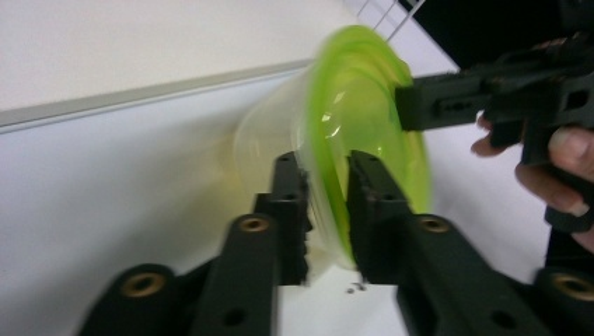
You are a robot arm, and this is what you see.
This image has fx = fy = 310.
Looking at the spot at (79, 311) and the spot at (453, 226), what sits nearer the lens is the spot at (453, 226).
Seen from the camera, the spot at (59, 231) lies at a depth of 0.118 metres.
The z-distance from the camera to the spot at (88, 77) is 0.142 metres.
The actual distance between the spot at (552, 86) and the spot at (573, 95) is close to 0.012 metres.
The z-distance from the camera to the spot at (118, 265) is 0.122 metres.
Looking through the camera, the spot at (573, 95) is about 0.137 metres away.
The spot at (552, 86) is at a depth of 0.136 metres.
